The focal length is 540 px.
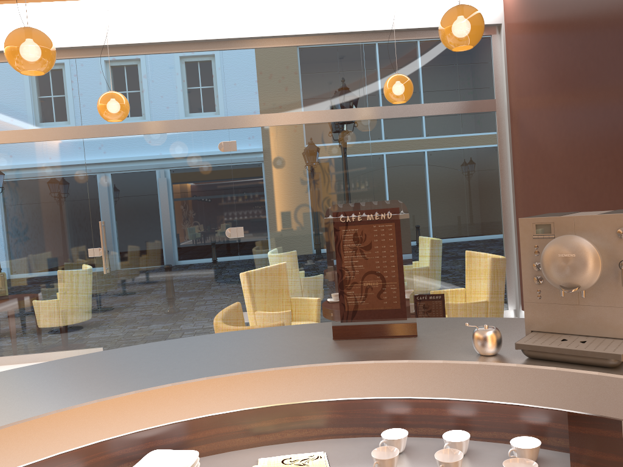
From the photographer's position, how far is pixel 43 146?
608 centimetres

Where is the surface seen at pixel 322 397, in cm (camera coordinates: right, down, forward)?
(3, 43, 141)

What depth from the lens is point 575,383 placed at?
1214 millimetres

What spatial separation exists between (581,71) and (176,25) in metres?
4.22

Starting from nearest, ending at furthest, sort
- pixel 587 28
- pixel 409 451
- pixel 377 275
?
1. pixel 409 451
2. pixel 377 275
3. pixel 587 28

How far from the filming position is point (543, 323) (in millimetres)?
1391

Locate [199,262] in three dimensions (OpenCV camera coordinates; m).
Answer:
(-1.30, 0.34, 6.26)

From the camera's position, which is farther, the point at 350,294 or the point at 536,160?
the point at 536,160

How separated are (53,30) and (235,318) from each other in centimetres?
472

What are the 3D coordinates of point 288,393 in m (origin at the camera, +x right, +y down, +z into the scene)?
(-0.06, 0.42, 1.41)

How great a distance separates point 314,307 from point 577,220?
382 centimetres

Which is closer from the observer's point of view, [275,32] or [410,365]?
[410,365]

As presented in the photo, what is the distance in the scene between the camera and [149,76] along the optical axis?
614 centimetres

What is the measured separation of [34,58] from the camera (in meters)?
3.32

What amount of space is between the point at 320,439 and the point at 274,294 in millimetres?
3526

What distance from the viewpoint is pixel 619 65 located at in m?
4.29

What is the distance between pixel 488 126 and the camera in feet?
21.2

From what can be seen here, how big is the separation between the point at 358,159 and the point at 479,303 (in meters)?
2.64

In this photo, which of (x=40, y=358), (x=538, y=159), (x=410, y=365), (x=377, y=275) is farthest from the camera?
(x=40, y=358)

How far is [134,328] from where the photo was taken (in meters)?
6.24

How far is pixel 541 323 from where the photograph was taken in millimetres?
1395

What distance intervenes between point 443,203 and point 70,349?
4667 mm
